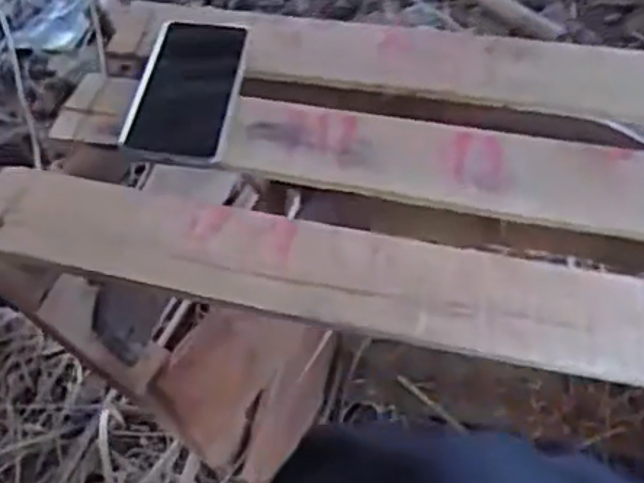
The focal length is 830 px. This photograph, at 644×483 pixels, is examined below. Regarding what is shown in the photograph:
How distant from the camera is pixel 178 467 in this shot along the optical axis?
29.39 inches

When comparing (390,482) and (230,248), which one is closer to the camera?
(390,482)

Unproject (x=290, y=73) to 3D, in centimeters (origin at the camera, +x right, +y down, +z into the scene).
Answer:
(-2.7, -13.9, 68.0)

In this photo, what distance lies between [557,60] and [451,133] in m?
0.111

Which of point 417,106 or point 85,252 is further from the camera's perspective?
point 417,106

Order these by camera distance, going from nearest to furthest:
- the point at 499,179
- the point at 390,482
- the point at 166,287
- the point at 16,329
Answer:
the point at 390,482 < the point at 166,287 < the point at 499,179 < the point at 16,329

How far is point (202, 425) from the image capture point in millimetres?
667

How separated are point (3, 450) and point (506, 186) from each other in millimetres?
508

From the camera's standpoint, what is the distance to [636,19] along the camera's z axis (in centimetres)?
121.1

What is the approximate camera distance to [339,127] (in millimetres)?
642

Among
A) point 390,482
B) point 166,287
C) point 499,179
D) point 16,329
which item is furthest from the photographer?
point 16,329

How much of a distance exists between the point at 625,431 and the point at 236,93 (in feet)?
1.537

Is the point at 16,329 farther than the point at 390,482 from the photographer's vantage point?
Yes

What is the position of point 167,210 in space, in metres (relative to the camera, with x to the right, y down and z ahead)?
(-0.108, -0.022, 0.573)

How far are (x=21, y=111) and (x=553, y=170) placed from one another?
0.673 m

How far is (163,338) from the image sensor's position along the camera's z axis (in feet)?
2.141

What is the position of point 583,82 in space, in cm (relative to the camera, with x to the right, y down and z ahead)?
(20.2, -12.5, 66.9)

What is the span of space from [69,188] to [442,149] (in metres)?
0.277

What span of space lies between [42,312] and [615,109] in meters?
0.458

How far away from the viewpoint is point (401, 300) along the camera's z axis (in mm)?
535

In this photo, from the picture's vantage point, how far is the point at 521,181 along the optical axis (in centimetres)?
61.9

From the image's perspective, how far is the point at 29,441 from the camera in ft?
2.517

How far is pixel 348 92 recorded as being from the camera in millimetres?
673
